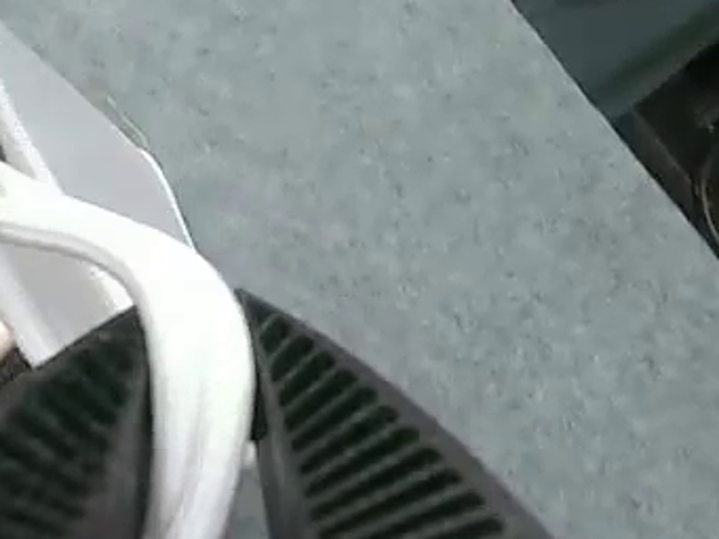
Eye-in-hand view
depth of the white pull strap at [192, 398]

118 millimetres.

depth of the point at [593, 226]

528 millimetres.

depth of the point at [526, 434]

458 millimetres.

depth of the point at [568, 380]

482 millimetres.

depth of the point at [275, 295]

424 millimetres.

